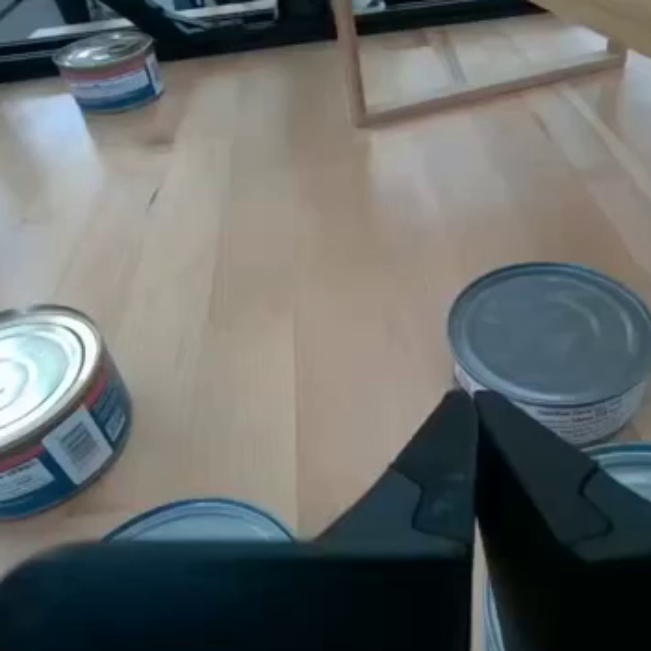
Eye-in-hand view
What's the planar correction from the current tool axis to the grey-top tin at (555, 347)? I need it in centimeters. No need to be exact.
right: 5, then down: 4
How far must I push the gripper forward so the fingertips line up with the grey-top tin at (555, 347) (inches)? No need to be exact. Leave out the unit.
5
